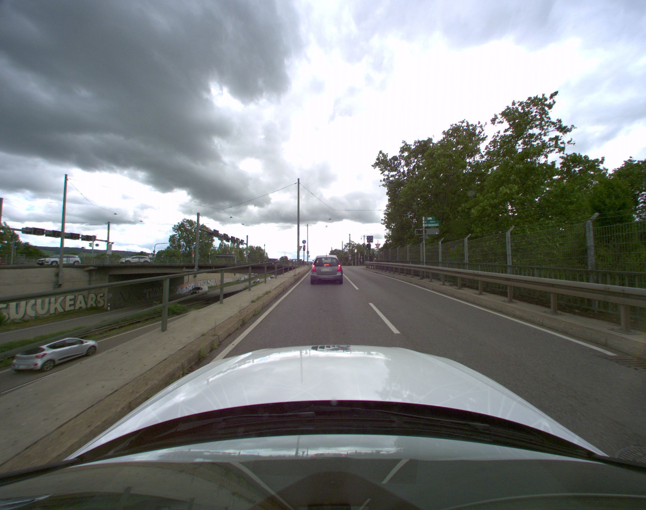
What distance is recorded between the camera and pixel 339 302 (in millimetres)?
7669

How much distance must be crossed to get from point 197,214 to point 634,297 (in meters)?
41.5

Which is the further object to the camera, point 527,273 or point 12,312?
point 12,312

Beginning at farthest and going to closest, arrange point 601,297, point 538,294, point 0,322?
point 0,322 > point 538,294 > point 601,297

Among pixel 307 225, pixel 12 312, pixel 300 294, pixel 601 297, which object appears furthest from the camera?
pixel 307 225

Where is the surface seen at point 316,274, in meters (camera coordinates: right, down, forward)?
(-0.56, 1.05, 12.40)

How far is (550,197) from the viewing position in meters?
14.1

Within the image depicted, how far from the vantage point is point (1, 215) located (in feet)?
126

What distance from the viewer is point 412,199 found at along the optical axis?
57.3 ft

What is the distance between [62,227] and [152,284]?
751 inches

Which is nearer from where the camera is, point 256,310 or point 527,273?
point 256,310

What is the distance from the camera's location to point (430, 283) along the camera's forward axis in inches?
451

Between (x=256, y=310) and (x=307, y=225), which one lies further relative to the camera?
(x=307, y=225)

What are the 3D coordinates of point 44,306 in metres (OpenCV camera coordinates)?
(-34.40, 6.37, 29.40)

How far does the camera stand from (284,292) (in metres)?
9.88

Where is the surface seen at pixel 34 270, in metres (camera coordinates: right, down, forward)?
(-34.41, 1.97, 28.35)

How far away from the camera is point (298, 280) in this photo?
48.2 ft

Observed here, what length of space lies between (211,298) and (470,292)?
42.8 metres

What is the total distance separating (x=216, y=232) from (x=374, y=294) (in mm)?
39183

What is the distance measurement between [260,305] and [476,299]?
658cm

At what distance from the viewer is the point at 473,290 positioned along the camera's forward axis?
8.99 meters

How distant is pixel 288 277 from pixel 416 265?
24.9ft

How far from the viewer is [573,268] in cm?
576
